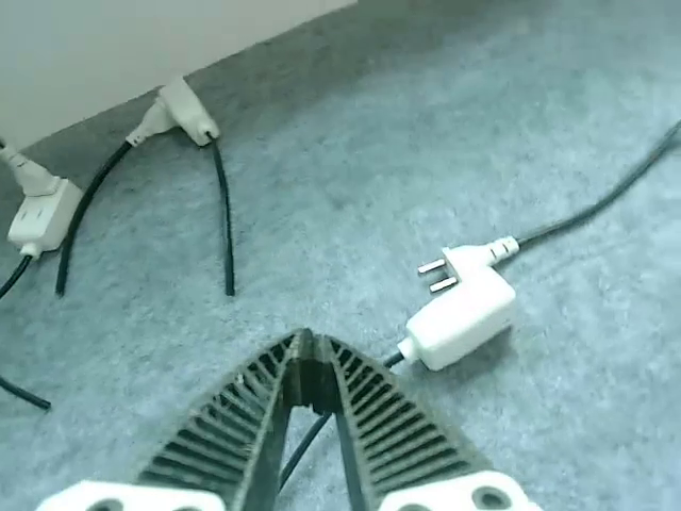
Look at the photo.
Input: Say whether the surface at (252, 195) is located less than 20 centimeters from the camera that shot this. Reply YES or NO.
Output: NO
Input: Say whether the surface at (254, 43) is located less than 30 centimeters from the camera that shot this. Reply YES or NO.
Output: NO
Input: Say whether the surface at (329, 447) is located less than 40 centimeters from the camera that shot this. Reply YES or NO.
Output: YES
